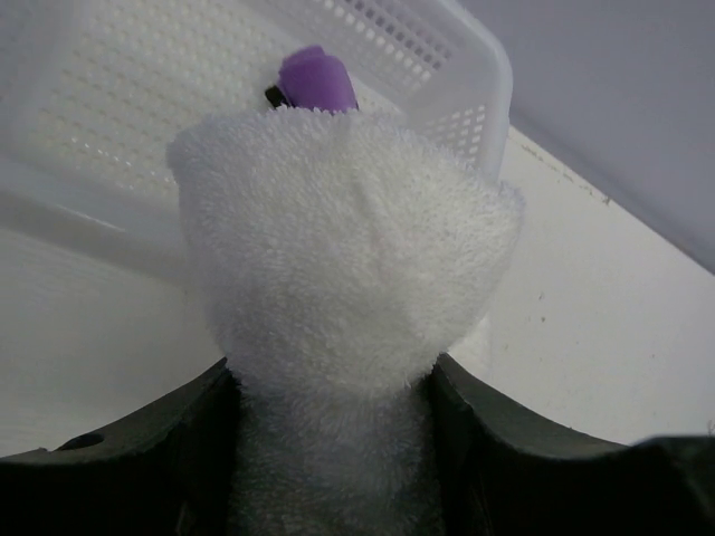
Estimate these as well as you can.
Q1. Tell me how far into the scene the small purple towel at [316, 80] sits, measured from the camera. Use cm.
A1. About 32.9 cm.

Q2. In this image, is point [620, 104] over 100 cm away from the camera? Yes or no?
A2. No.

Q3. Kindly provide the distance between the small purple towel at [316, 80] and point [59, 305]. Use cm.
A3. About 23.9 cm, straight-line.

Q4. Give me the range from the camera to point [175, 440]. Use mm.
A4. It's roughly 73 mm from the lens.

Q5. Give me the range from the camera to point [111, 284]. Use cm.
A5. Its depth is about 30.0 cm.

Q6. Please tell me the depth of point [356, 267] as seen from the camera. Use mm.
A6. Somewhere near 100 mm.

